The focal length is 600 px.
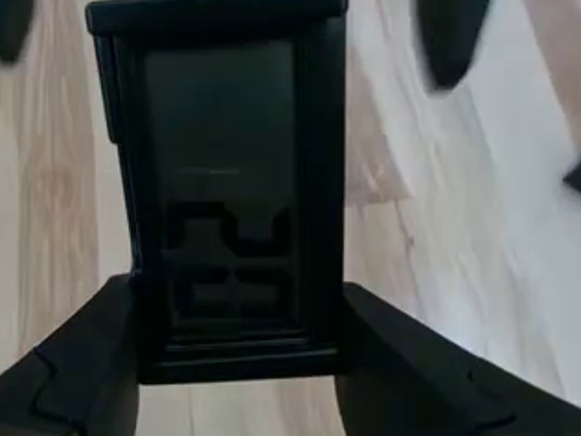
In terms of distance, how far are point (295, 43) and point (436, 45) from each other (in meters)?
0.034

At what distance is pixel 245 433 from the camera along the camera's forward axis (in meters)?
0.293

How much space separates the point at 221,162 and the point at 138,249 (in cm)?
2.0

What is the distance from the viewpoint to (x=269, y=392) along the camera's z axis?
0.985ft

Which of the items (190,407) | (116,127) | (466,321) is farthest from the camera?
(466,321)

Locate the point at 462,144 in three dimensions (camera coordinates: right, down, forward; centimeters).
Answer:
(9.2, -4.1, 34.9)

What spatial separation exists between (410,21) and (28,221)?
25.8 centimetres

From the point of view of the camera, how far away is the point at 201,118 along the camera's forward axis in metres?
0.092

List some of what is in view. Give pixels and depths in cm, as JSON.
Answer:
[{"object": "black rectangle", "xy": [234, 184], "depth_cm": 9.6}]

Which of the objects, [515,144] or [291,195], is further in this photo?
[515,144]

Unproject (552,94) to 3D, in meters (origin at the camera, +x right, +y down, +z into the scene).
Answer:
(0.143, -0.069, 0.362)

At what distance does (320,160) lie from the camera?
9.5 cm

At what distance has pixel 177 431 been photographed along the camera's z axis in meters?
0.291

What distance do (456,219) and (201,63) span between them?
0.266 meters

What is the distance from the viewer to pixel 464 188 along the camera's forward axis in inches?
13.41

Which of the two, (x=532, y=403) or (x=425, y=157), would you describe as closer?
(x=532, y=403)

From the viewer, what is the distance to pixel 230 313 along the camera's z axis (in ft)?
0.336

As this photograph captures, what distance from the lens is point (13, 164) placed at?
0.335 metres
